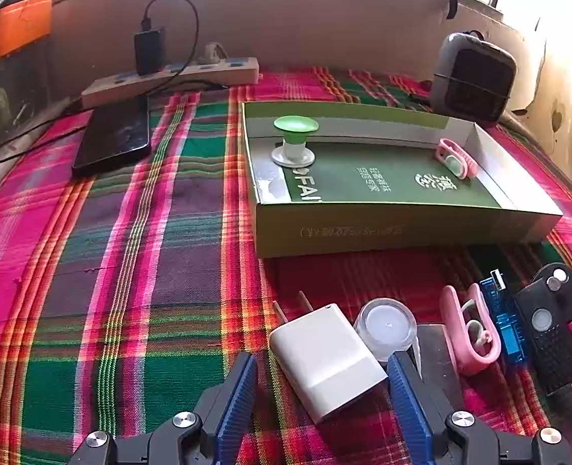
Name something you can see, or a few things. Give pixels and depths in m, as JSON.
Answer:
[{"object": "white rectangular plastic charger block", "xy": [329, 359], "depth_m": 0.109}, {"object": "green open cardboard box", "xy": [386, 229], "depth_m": 0.163}]

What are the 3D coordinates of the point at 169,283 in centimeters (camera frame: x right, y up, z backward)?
(-6.2, -2.5, -15.4)

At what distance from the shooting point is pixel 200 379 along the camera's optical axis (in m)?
0.12

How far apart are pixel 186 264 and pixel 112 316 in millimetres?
50

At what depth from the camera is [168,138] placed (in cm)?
26.5

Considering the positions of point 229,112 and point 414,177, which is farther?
point 229,112

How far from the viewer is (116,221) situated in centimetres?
18.9

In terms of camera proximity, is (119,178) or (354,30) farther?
(354,30)

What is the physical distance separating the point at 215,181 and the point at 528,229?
237 mm

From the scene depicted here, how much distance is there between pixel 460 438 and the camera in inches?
2.24

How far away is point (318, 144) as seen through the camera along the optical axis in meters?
0.26

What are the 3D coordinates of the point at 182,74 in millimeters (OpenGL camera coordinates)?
(-142, 216, -365)

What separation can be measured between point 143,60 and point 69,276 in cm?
33.9

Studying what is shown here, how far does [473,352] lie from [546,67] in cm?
66.3

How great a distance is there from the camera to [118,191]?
21.1 cm

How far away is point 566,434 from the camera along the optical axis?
8.9cm

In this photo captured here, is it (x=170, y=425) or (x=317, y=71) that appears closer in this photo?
(x=170, y=425)

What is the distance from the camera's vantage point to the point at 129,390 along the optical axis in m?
0.11
